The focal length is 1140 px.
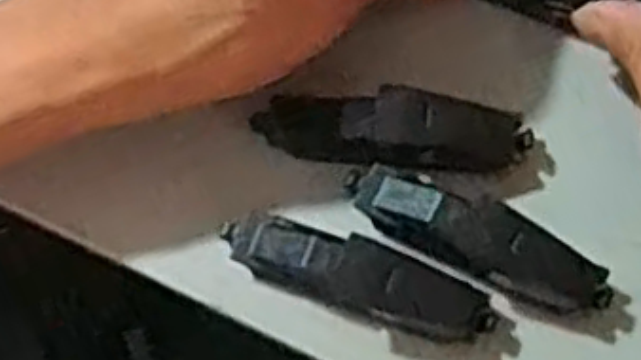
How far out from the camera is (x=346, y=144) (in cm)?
33.7

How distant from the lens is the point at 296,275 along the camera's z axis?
12.71 inches

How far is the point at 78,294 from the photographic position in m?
0.53

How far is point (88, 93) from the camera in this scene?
31.0 centimetres

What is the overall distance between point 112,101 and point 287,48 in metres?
0.05

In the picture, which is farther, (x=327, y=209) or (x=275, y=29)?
(x=327, y=209)

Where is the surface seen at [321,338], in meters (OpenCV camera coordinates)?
(0.000, 0.046, 0.336)

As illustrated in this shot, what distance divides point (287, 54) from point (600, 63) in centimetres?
10.2

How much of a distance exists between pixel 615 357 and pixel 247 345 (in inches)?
9.44

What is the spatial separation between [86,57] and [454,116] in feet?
0.35

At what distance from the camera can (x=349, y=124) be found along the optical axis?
0.33 m

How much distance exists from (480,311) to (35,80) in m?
0.14

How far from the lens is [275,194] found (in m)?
0.36

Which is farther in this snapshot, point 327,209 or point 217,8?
point 327,209

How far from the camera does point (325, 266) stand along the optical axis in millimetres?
320

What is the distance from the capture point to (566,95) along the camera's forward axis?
1.150ft

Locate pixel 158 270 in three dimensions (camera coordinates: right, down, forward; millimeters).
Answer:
(-48, 27, 342)

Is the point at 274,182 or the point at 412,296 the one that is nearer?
the point at 412,296

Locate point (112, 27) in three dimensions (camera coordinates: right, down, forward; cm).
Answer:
(-5.6, -4.1, 31.0)

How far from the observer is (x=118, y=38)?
30.9 cm

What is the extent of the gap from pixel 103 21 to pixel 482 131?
11.3 centimetres
